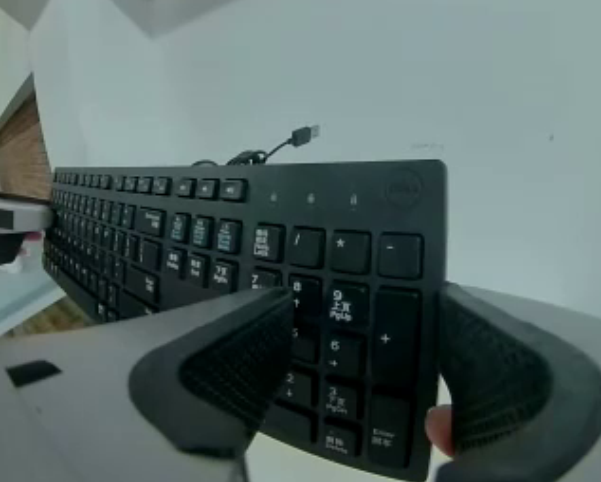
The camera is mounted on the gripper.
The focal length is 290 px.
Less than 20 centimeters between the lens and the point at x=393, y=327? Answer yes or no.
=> yes
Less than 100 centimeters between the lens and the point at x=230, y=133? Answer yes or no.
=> yes
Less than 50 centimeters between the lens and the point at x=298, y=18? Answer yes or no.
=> yes
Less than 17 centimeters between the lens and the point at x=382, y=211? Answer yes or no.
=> yes
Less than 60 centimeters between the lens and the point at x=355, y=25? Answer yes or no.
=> yes
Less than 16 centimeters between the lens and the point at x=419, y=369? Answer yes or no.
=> yes
